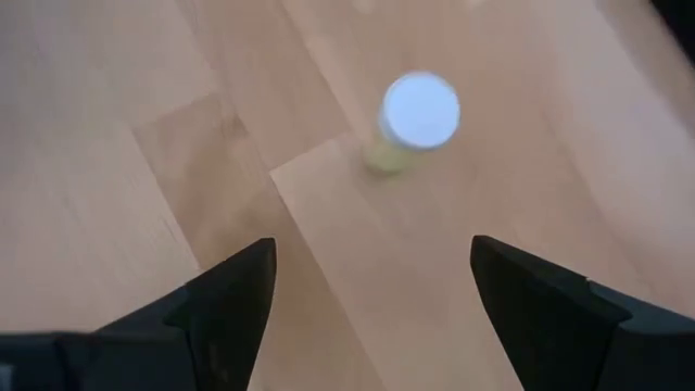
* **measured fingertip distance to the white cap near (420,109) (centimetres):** 5
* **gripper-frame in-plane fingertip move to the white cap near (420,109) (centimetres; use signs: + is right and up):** 2, 4
